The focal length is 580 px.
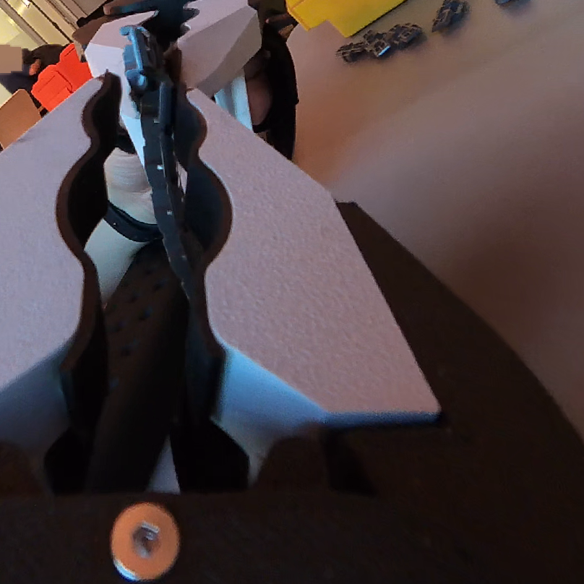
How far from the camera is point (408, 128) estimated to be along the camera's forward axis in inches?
11.90

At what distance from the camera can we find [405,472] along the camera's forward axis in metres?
0.070

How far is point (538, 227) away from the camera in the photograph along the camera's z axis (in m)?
0.205

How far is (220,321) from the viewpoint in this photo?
7.8cm

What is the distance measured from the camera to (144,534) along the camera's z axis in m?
0.058

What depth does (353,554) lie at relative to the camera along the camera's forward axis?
0.059 meters

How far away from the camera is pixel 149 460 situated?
0.825 feet

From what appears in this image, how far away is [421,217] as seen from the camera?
24.8 centimetres
